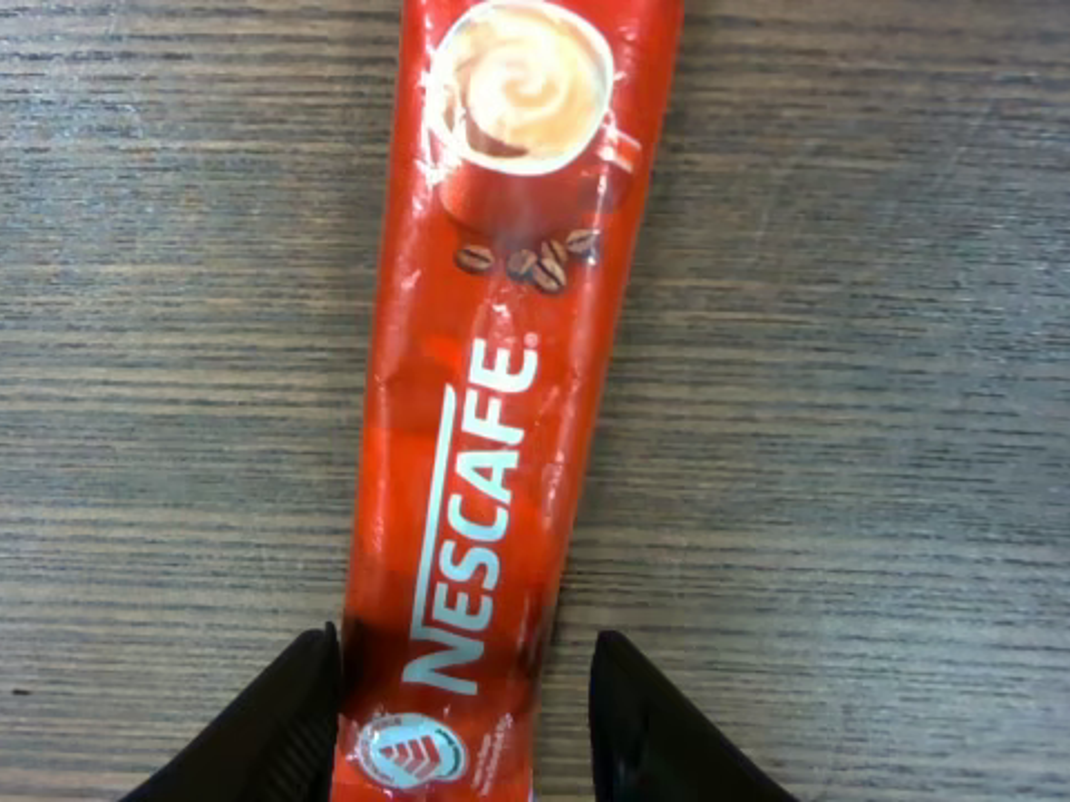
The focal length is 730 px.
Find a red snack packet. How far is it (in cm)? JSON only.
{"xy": [531, 96], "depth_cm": 6.9}
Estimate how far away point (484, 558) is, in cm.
8.3
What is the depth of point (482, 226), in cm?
7.3
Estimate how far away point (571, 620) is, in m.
0.103
